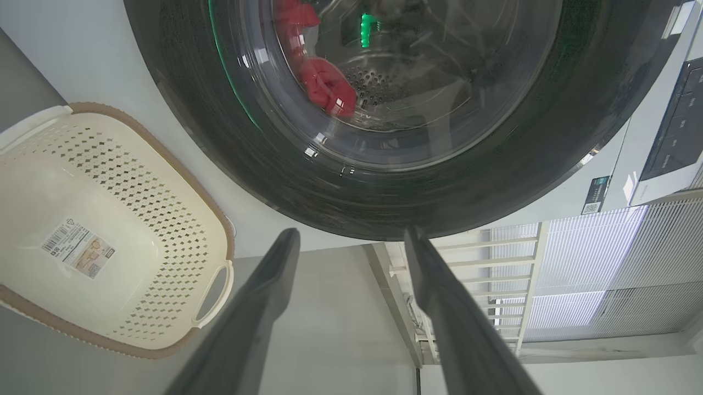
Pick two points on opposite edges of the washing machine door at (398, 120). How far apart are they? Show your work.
Actual size ≈ 47.0 cm
Opposite edges: (179, 120), (626, 120)
Size in pixels = 626 − 179 = 447 px
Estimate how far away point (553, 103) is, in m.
0.264
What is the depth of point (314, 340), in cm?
92.3
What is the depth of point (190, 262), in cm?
44.9
